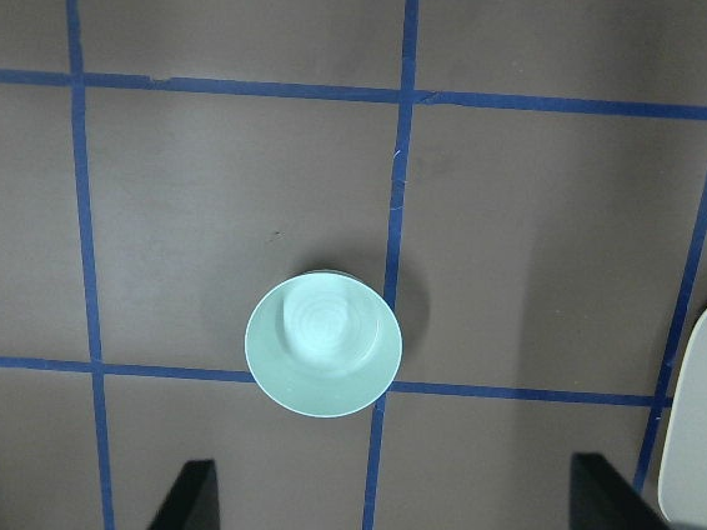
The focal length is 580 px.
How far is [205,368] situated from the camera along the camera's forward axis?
49.4cm

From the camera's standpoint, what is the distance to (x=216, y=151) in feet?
1.437

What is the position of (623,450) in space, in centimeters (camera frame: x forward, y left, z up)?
(51.1, -23.9, -16.4)

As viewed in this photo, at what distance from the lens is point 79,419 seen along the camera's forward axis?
0.513m

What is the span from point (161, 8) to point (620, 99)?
338 millimetres

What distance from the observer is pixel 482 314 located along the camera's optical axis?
47.4 cm

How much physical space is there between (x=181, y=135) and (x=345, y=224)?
0.141 meters

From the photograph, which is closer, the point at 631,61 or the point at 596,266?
the point at 631,61

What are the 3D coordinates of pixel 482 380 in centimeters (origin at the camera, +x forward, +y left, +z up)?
(49.3, -11.0, -9.8)

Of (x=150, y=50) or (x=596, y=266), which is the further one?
(x=596, y=266)

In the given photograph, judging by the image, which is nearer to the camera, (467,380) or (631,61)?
(631,61)

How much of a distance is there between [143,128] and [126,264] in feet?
0.364

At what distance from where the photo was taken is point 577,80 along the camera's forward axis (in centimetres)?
41.7

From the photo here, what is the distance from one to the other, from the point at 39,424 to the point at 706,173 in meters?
0.592

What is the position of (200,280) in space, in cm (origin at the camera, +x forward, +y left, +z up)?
(47.0, 12.5, -1.3)

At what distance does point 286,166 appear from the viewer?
0.440 metres

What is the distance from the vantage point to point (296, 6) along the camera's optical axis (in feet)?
1.331

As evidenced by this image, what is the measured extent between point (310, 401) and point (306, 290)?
3.49 inches

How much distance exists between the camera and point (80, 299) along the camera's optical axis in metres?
0.477

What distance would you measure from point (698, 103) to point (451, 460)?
350 millimetres

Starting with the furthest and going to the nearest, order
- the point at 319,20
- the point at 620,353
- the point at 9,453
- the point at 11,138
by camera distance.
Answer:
1. the point at 9,453
2. the point at 620,353
3. the point at 11,138
4. the point at 319,20

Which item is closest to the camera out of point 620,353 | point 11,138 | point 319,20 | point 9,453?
point 319,20

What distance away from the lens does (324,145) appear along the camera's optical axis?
435mm
